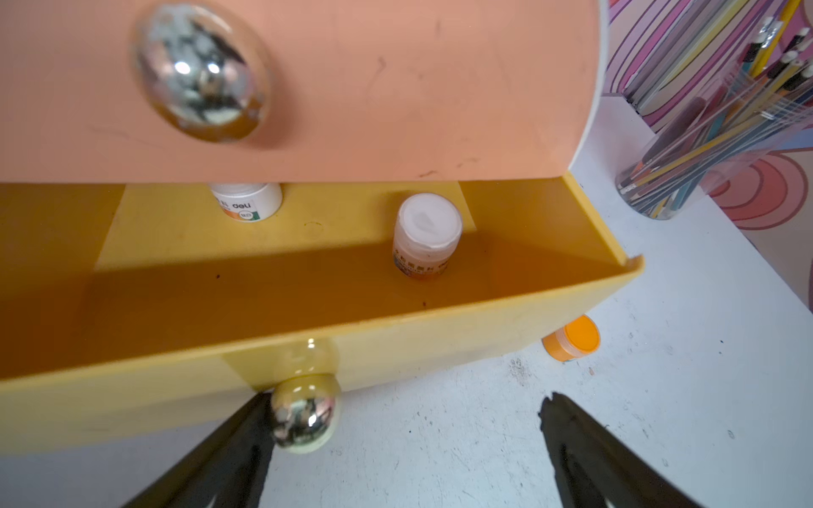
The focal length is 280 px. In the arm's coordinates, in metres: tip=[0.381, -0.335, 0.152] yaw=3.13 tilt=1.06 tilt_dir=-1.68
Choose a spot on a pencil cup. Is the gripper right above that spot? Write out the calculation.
Pencil cup: pixel (743, 115)
Where the gripper would land: (377, 432)
Offset right in the image ~ 0.319 m
Offset up in the image ~ 0.232 m
Image right, in the arm's axes = (cos(yaw), sin(yaw)) = (cos(3.13), sin(3.13)) = (-1.000, 0.012)
Image up, in the arm's axes = (-sin(yaw), cos(yaw)) = (-0.012, -1.000)
Move = offset right * image right + offset up * image up = 0.319 * (-1.000, 0.012) + 0.232 * (-0.012, -1.000) = (-0.322, -0.228) m
Goal = tip + move = (0.381, -0.335) + (-0.322, -0.228) = (0.059, -0.563) m
Distance to move = sqrt((-0.322)**2 + (-0.228)**2) = 0.395 m
Lined up (within 0.02 m)? 0.395 >= 0.02, so no
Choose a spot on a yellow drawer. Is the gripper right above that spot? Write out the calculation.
Yellow drawer: pixel (145, 252)
Where the gripper would land: (377, 432)
Offset right in the image ~ -0.158 m
Offset up in the image ~ 0.089 m
Image right, in the arm's axes = (cos(yaw), sin(yaw)) = (cos(3.13), sin(3.13)) = (-1.000, 0.012)
Image up, in the arm's axes = (-sin(yaw), cos(yaw)) = (-0.012, -1.000)
Move = offset right * image right + offset up * image up = -0.158 * (-1.000, 0.012) + 0.089 * (-0.012, -1.000) = (0.157, -0.091) m
Goal = tip + move = (0.381, -0.335) + (0.157, -0.091) = (0.538, -0.426) m
Distance to move = sqrt(0.157**2 + (-0.091)**2) = 0.181 m
Lined up (within 0.02 m)? 0.181 >= 0.02, so no
